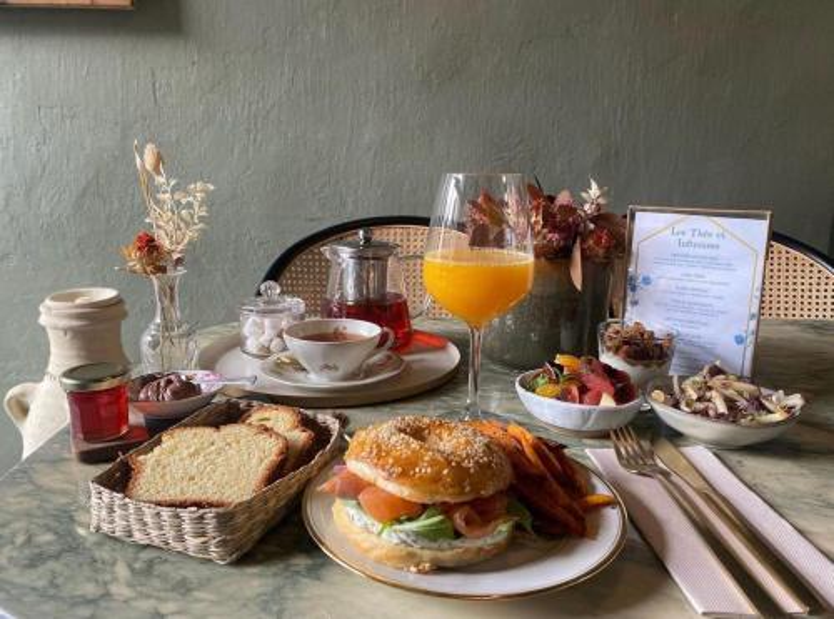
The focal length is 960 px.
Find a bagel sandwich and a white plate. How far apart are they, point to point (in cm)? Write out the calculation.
Bagel sandwich: at (424, 494), depth ≈ 68.0 cm
White plate: at (486, 574), depth ≈ 66.1 cm
Gap across the image ≈ 6.6 cm
Depth gap = 68.0 - 66.1 = 1.9 cm
Straight-line distance = sqrt(gap across the image^2 + depth gap^2) = sqrt(6.6^2 + 1.9^2) = 6.9 cm
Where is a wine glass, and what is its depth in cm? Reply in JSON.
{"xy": [479, 256], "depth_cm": 94.8}
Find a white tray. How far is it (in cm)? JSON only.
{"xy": [391, 389], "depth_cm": 100.8}
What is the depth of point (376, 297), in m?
1.161
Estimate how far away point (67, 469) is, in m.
0.834
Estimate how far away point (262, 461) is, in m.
0.772
